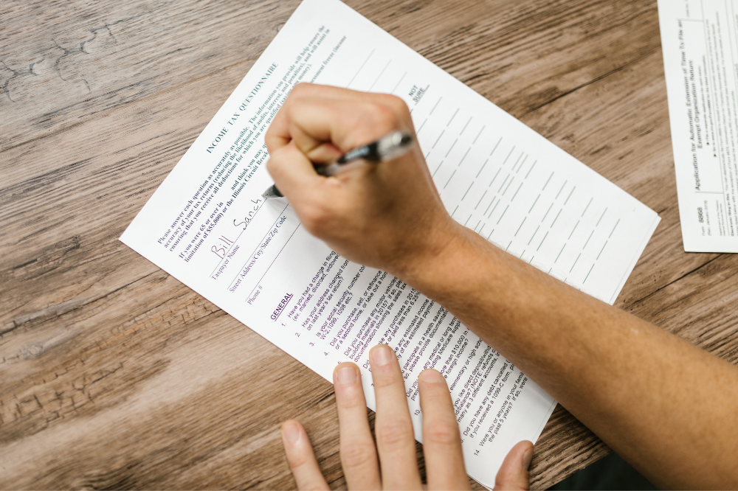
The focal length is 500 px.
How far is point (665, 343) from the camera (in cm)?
45.5
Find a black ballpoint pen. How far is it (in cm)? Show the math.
Position in the image: (364, 152)
Opposite edges: (261, 194), (412, 137)
Apparent size = sqrt((412 - 261)**2 + (194 - 137)**2) = 161 px
Real size ~ 10.2 cm
Depth = focal length * real size / apparent size = 500 * 10.2 / 161 = 31.7 cm
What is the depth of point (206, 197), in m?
0.488
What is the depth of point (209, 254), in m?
0.483
